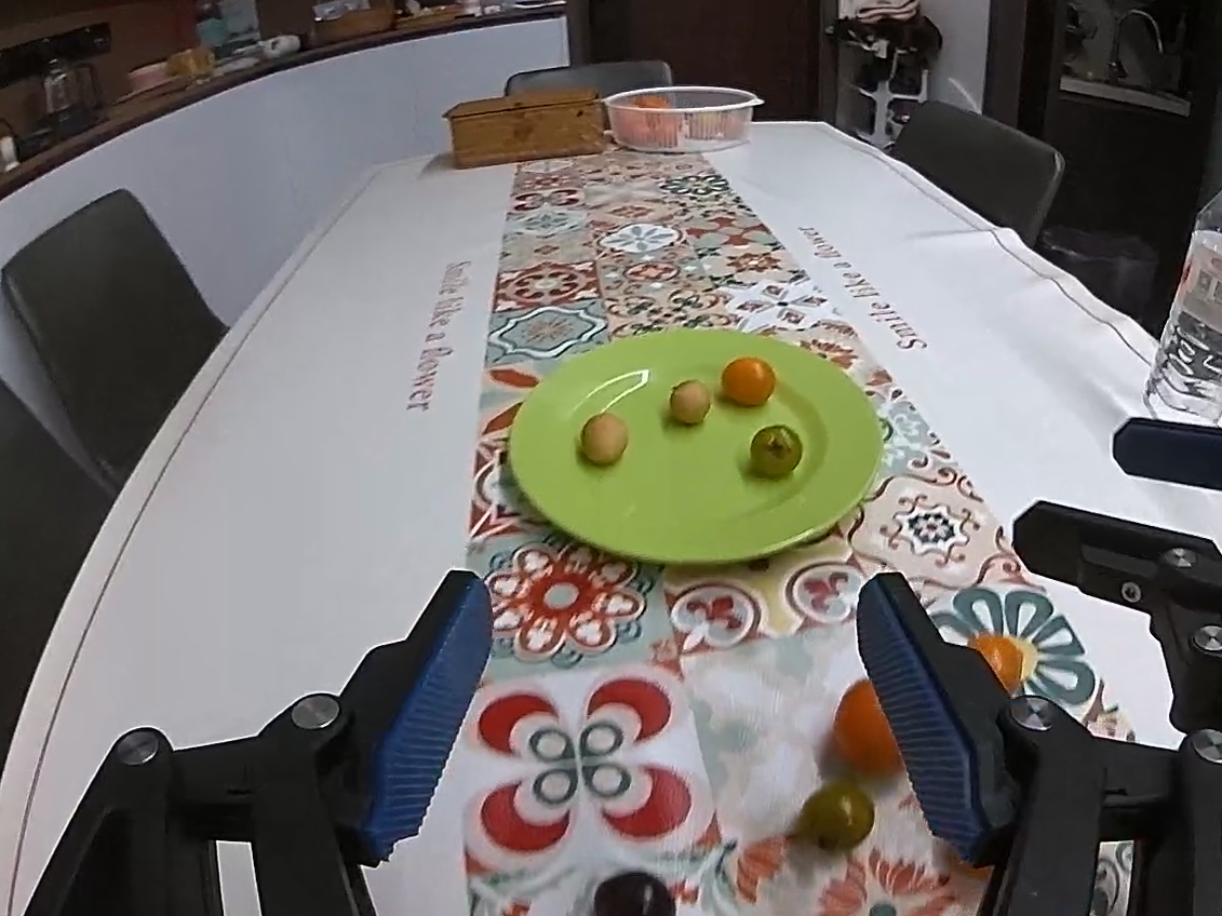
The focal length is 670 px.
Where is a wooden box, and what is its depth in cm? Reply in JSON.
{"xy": [526, 132], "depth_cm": 98.1}
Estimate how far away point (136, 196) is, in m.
0.894
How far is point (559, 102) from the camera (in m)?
0.964
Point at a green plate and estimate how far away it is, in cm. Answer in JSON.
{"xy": [638, 514], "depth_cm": 34.4}
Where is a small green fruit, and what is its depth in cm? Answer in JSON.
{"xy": [836, 813], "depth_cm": 19.6}
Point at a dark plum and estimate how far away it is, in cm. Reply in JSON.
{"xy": [634, 906], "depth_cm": 17.3}
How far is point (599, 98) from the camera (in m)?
0.973
